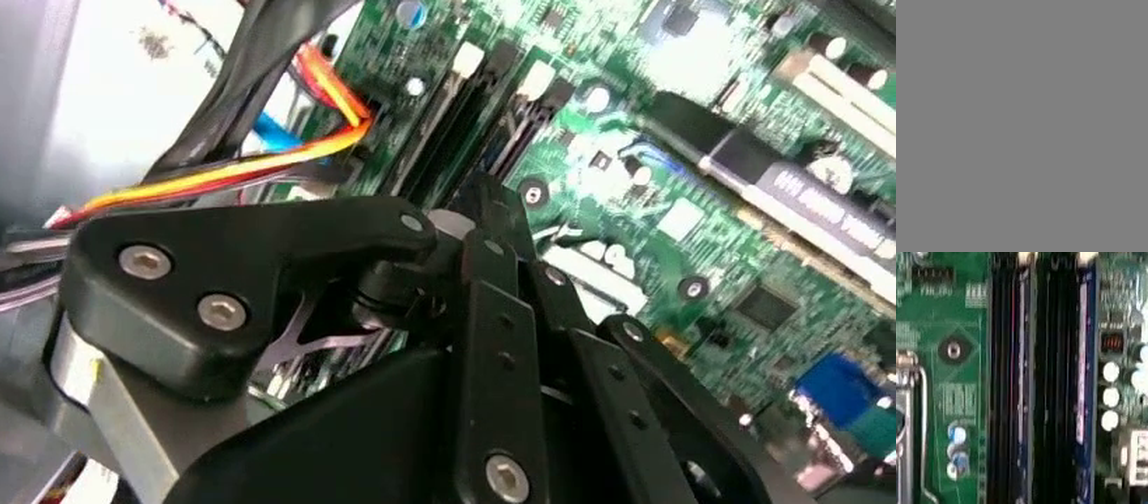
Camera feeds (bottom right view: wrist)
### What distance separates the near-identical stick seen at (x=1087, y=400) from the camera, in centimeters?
18.1

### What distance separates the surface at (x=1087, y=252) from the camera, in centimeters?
17.7

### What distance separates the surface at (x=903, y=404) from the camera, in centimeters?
18.9

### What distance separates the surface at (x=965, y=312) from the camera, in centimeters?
19.4

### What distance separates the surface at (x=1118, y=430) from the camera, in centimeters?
19.4

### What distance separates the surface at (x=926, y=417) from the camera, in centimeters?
19.4

